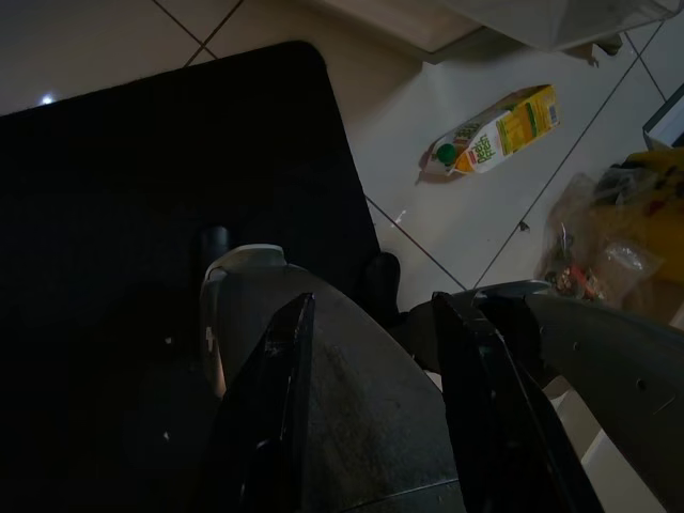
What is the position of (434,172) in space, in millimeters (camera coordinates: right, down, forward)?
(149, -138, 713)

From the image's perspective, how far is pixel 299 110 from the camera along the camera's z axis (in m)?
0.619

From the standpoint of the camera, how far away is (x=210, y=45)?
1.851 ft

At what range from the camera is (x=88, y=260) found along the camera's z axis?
0.546 m

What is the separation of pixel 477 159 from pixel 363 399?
1.973ft

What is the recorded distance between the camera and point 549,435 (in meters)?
0.069

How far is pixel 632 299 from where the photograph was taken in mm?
814

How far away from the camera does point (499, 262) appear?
800mm

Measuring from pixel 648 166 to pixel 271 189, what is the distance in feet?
2.338

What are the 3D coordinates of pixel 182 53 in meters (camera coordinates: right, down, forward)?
(-0.212, -0.263, 0.554)

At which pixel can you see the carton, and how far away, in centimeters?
[497, 129], 65.6 centimeters

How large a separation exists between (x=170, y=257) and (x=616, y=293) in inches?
30.76

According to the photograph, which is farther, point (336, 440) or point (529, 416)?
point (336, 440)

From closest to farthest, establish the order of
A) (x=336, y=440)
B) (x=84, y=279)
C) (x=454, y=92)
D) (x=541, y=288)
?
(x=336, y=440) < (x=541, y=288) < (x=84, y=279) < (x=454, y=92)

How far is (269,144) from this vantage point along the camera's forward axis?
61.1 cm

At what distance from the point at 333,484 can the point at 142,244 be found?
1.775 feet

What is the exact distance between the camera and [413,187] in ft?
2.324
